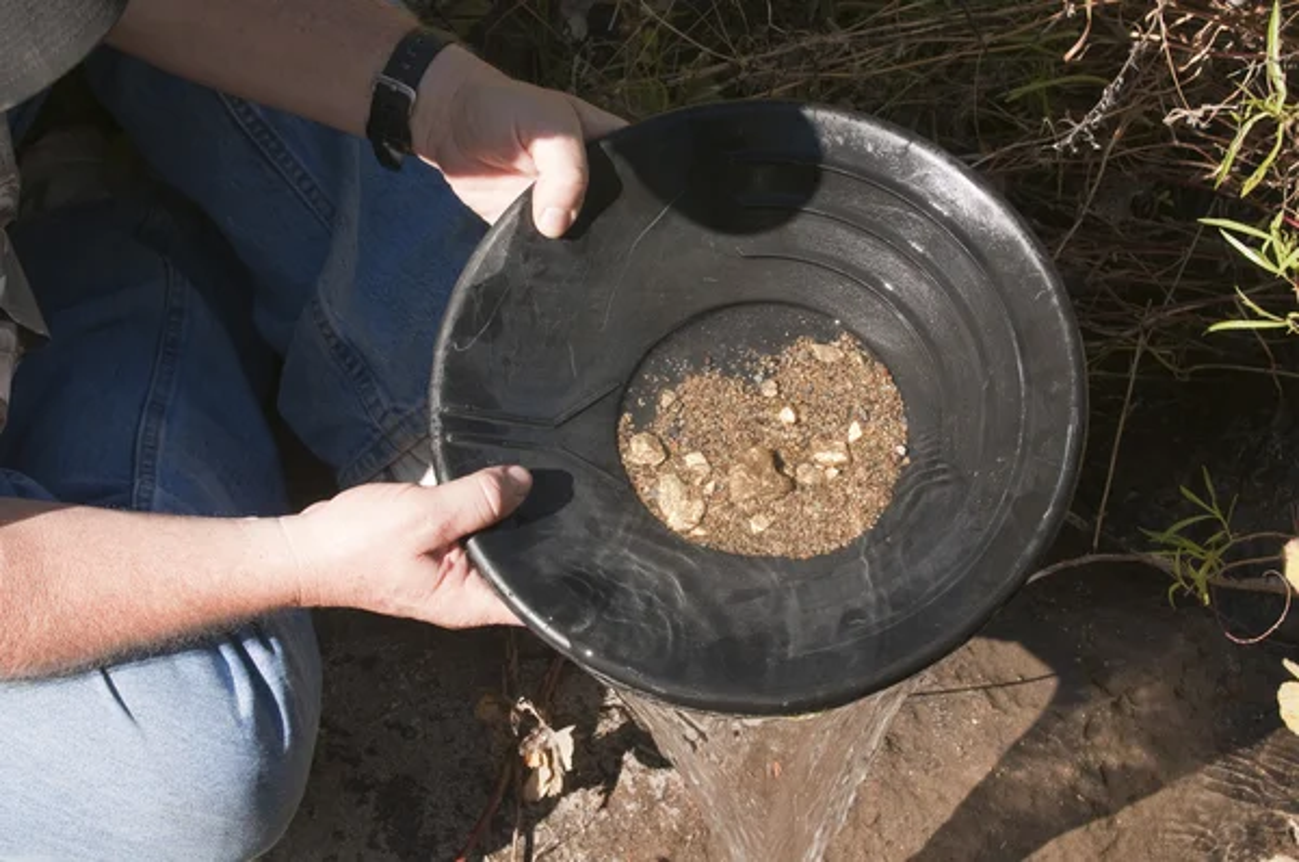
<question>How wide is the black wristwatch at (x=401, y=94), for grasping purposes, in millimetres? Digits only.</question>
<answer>22</answer>
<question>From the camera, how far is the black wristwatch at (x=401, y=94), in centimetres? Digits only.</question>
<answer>112.5</answer>
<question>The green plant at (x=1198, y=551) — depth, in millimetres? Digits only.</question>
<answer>1143</answer>
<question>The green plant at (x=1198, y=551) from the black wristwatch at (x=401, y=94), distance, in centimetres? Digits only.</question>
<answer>48.4</answer>
